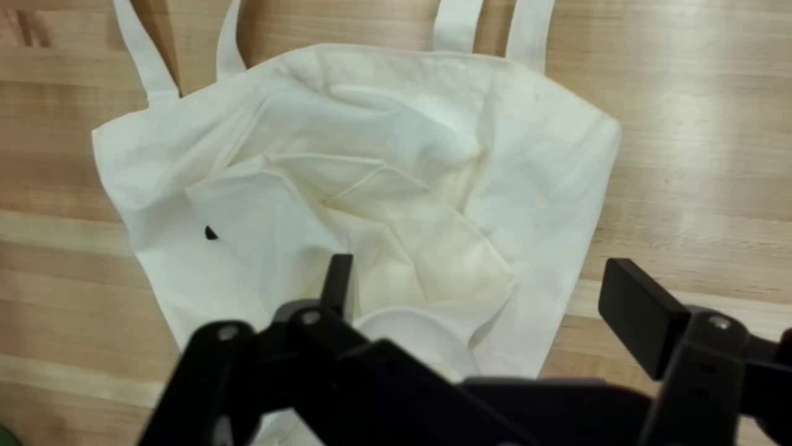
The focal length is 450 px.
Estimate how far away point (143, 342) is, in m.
0.377
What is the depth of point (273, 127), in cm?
29.5
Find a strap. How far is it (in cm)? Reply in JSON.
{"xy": [158, 82], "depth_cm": 33.4}
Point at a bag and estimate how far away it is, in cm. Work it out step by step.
Location: (419, 160)
Endpoints: (106, 189), (604, 189)
Apparent span = 604 - 106 = 498 px
Actual span ≈ 34.4 cm
Depth = focal length · actual span / apparent span = 450 · 34.4 / 498 = 31.1 cm
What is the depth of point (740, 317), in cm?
29.6
